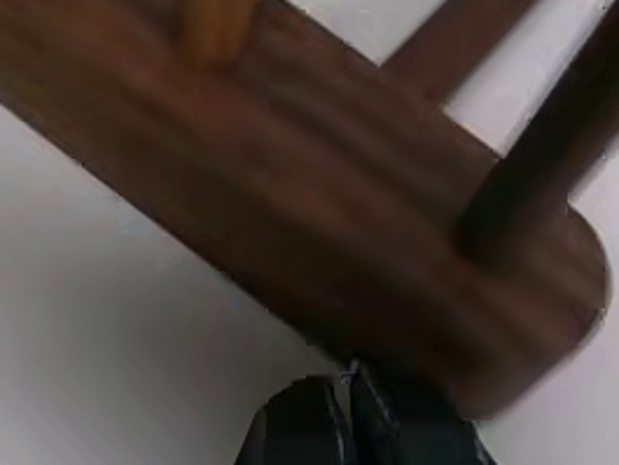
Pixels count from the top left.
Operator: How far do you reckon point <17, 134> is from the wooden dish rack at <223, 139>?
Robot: 2.9 centimetres
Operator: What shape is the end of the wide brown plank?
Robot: The end of the plank is rounded at its corners.
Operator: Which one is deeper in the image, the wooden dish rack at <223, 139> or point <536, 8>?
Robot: point <536, 8>
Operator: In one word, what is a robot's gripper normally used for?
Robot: Grasping
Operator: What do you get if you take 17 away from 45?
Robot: Taking 17 away from 45 leaves 28.
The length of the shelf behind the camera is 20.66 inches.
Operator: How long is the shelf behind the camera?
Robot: 20.66 inches
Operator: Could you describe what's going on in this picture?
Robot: A dark brown, wooden-looking piece with several bars attached lies diagonally across a pale surface. The black tips of a gripper reach in from the bottom edge, close to the brown piece. The view is close up and rather blurry.
